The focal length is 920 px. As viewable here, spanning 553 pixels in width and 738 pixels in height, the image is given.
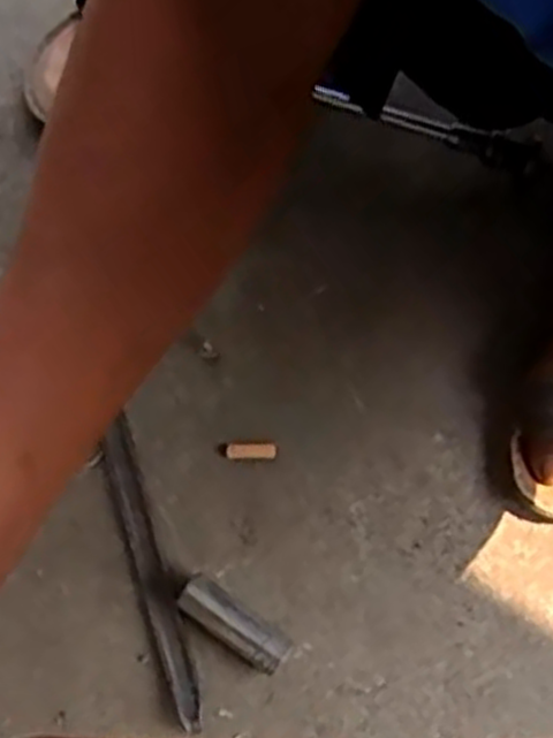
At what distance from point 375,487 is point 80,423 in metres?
0.312

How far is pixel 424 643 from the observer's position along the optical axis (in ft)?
1.956

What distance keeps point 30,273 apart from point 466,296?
0.382m

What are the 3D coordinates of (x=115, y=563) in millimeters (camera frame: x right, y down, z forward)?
(-108, 131, 611)

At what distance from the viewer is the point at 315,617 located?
0.595 m

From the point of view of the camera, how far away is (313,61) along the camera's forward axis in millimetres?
378

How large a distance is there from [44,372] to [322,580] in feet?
1.038

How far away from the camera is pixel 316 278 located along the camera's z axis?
66.3cm

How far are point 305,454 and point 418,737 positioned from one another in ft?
0.655

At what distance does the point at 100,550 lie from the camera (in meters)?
0.611

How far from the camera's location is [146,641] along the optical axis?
0.586 metres

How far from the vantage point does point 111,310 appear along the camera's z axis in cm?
35.9

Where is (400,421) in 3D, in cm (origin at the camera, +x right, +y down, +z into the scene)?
(8.5, 3.7, 64.1)

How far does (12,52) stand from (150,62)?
410 millimetres

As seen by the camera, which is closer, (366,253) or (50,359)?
(50,359)

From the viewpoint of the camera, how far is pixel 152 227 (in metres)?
0.361

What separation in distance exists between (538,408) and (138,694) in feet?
1.056

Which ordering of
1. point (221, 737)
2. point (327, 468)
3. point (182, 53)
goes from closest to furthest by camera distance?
point (182, 53) → point (221, 737) → point (327, 468)

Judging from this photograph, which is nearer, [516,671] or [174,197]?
[174,197]

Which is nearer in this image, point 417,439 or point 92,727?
point 92,727

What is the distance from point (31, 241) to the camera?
34.8 centimetres

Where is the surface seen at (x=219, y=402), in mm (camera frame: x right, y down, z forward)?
(-40, 24, 641)

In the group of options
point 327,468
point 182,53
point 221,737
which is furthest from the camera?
point 327,468
